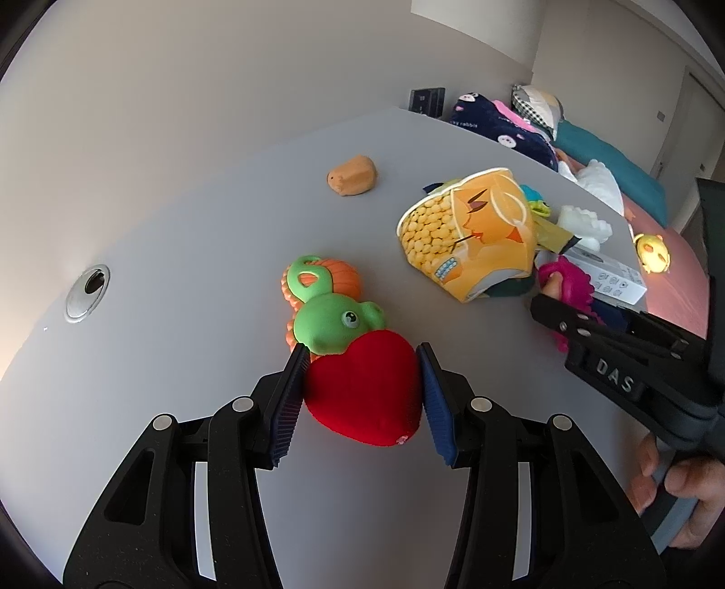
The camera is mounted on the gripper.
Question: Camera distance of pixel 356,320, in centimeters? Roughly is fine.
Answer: 14

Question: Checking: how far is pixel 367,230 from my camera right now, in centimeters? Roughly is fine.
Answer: 22

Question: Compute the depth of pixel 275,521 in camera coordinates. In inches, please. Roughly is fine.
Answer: 4

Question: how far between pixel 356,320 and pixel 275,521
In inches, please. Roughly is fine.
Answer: 4

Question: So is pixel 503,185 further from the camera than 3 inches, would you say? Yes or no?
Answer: Yes

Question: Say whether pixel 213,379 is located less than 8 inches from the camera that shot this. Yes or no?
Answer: Yes

